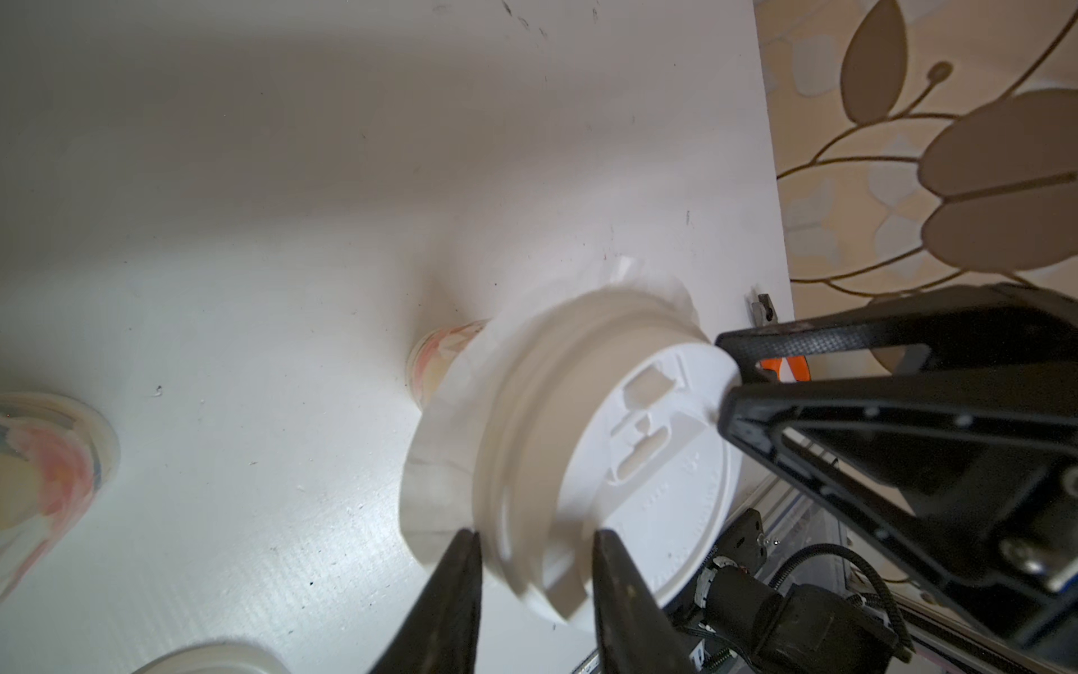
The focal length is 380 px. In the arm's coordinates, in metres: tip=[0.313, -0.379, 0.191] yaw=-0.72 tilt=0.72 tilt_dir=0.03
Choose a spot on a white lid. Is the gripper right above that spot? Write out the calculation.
White lid: pixel (652, 467)
Where the gripper would land: (537, 549)
Offset right in the picture ≈ 0.034 m
Offset up in the picture ≈ 0.015 m
Picture right, in the arm's axes = (cos(yaw), sin(yaw)) = (cos(-0.72), sin(-0.72)) = (0.752, -0.659)
Picture up, in the arm's axes = (-sin(yaw), cos(yaw)) = (0.659, 0.752)
Move = offset right × picture right + offset up × picture up = 0.034 × (0.752, -0.659) + 0.015 × (0.659, 0.752) = (0.035, -0.011) m
Target = tip + move = (0.313, -0.379) + (0.035, -0.011) = (0.348, -0.390) m
Distance to move = √(0.035² + (-0.011)²) = 0.037 m
Lined up (within 0.02 m)? 0.037 ≥ 0.02, so no
